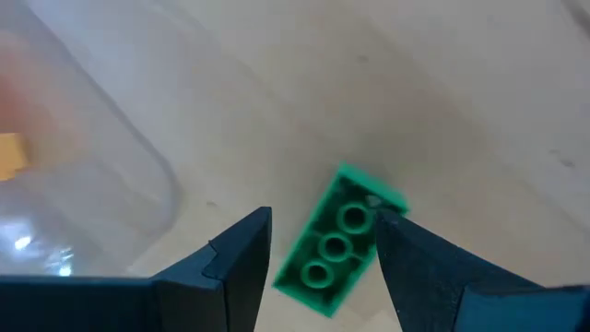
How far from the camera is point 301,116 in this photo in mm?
150

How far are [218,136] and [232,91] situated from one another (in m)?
0.026

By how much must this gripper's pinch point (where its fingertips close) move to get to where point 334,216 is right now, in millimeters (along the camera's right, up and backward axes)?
(6, -2, -26)

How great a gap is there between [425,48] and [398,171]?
5.6 cm

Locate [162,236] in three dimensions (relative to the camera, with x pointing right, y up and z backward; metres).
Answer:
(-0.084, -0.042, -0.184)

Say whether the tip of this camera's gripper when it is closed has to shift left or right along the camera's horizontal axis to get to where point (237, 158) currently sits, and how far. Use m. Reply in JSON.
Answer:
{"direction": "left", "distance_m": 0.043}

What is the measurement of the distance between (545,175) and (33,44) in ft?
0.917

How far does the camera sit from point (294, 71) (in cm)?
14.7

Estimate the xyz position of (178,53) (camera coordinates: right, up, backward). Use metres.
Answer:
(-0.064, 0.062, -0.159)

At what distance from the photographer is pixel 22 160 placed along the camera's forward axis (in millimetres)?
181

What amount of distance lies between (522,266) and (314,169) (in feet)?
0.351

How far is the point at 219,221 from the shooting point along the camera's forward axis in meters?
0.172

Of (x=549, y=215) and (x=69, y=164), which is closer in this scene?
(x=549, y=215)

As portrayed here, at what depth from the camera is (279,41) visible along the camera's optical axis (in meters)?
0.145

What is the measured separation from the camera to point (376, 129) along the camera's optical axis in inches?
5.60

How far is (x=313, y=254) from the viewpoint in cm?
14.0

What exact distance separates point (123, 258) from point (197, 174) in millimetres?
85

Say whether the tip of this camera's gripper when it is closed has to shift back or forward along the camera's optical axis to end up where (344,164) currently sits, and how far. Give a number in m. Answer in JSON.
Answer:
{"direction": "forward", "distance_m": 0.039}

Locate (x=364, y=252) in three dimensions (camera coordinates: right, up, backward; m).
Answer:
(0.030, -0.037, -0.132)

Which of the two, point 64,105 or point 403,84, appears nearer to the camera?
point 403,84

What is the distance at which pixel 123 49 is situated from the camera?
16.5 cm

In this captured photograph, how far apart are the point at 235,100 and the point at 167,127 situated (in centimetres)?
4.5

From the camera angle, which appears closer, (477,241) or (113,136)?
(477,241)

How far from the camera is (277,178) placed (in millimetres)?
159

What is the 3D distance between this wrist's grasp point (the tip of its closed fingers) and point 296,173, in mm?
50

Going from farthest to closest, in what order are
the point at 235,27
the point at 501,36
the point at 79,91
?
the point at 79,91, the point at 235,27, the point at 501,36

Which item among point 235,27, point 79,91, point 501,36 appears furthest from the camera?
point 79,91
